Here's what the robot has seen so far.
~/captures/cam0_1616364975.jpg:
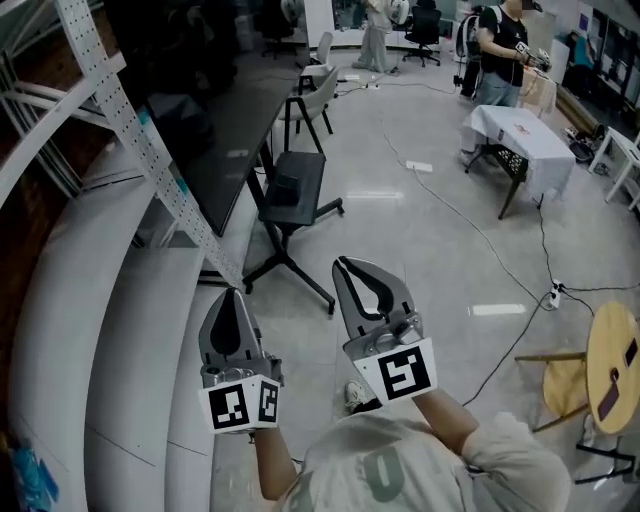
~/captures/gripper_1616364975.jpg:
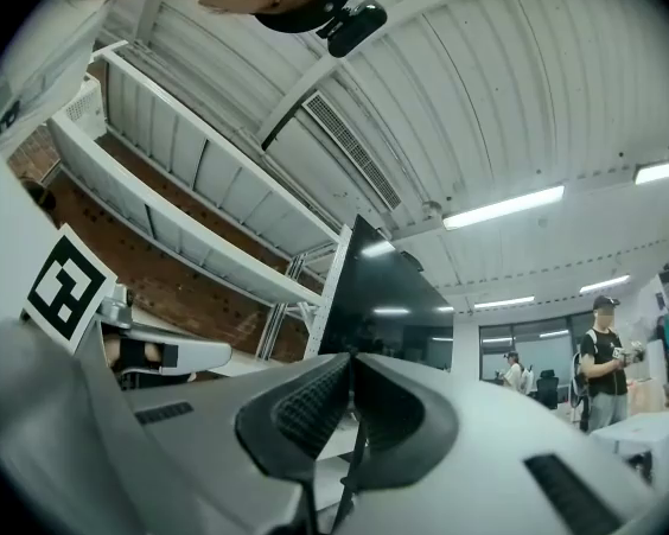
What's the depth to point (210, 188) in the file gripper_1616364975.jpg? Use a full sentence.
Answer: The camera is separated from point (210, 188) in the file gripper_1616364975.jpg by 0.94 metres.
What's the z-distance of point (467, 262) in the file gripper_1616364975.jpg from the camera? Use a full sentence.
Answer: The picture puts point (467, 262) in the file gripper_1616364975.jpg at a depth of 2.47 metres.
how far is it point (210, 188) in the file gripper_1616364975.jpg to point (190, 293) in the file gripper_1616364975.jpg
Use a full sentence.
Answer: As the crow flies, point (210, 188) in the file gripper_1616364975.jpg to point (190, 293) in the file gripper_1616364975.jpg is 0.68 metres.
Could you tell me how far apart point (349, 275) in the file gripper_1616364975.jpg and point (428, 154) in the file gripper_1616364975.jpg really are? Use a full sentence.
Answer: The Euclidean distance from point (349, 275) in the file gripper_1616364975.jpg to point (428, 154) in the file gripper_1616364975.jpg measures 1.54 metres.
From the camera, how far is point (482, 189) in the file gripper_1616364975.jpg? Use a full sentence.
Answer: Looking through the camera, point (482, 189) in the file gripper_1616364975.jpg is about 1.42 metres away.
